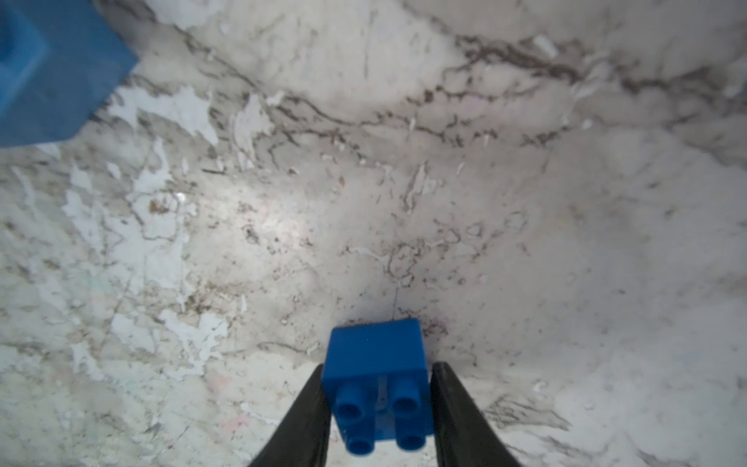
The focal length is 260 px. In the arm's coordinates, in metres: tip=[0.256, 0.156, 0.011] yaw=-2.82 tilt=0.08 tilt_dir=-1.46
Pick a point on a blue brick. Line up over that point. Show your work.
Blue brick: at (374, 376)
Spot straight below the gripper: (377, 381)
Gap right in the picture ≈ -0.001 m
Gap up in the picture ≈ 0.016 m
Picture right, in the arm's axes = (cos(yaw), sin(yaw)) = (cos(-2.82), sin(-2.82)) = (-0.949, -0.316)
Picture up, in the arm's axes = (-sin(yaw), cos(yaw)) = (0.316, -0.949)
Move = gap right × picture right + gap up × picture up = -0.001 × (-0.949, -0.316) + 0.016 × (0.316, -0.949) = (0.006, -0.015) m
Target = tip + move = (0.256, 0.156) + (0.006, -0.015) = (0.262, 0.141) m
Distance to move = √(0.006² + (-0.015)²) = 0.016 m
Lined up already (within 0.02 m)? 0.016 < 0.02, so yes
